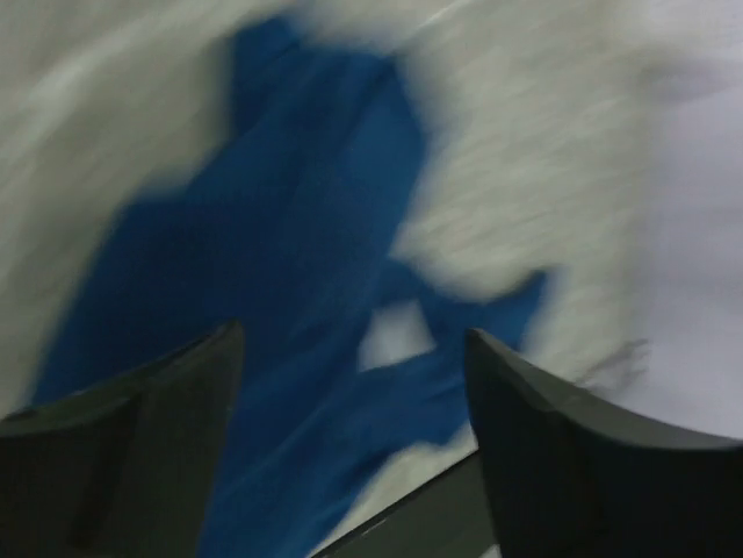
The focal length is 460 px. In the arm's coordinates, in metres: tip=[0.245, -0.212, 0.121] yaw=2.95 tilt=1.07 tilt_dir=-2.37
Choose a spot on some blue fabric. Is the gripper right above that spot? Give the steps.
Blue fabric: at (274, 241)
Spot straight below the gripper: (214, 307)
Gap right in the picture: about 0.032 m
Gap up in the picture: about 0.032 m
Picture right, in the arm's axes = (cos(yaw), sin(yaw)) = (cos(2.95), sin(2.95)) = (-0.982, 0.190)
Picture up, in the arm's axes = (-sin(yaw), cos(yaw)) = (-0.190, -0.982)
Move = gap right * picture right + gap up * picture up = 0.032 * (-0.982, 0.190) + 0.032 * (-0.190, -0.982) = (-0.038, -0.025) m
Target = tip + move = (0.245, -0.212) + (-0.038, -0.025) = (0.207, -0.237) m
Distance to move = sqrt((-0.038)^2 + (-0.025)^2) = 0.045 m
Lined up (within 0.02 m)? 0.045 >= 0.02, so no
